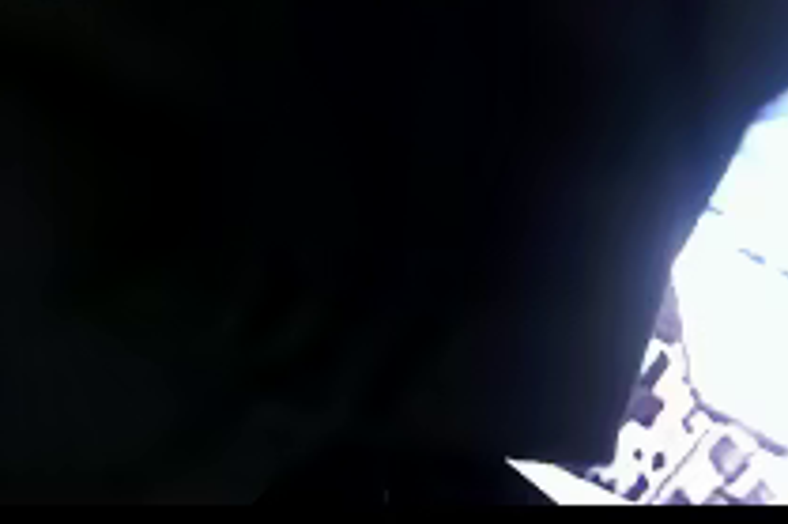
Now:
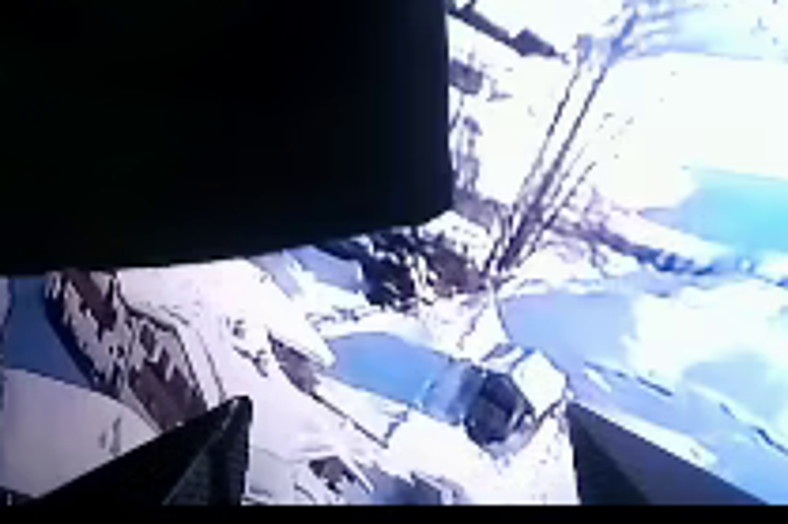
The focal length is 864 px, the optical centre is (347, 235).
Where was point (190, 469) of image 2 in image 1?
on the gripper
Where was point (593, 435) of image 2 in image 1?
on the gripper
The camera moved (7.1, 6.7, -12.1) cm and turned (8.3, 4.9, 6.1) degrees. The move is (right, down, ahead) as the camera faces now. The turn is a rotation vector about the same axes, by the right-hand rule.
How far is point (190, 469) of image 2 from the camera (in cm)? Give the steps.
In image 1: it moves with the camera, so can't triangulate
Estimated depth ≈ 13.3 cm
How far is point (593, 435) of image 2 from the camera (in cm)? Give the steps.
In image 1: it moves with the camera, so can't triangulate
Estimated depth ≈ 14.7 cm
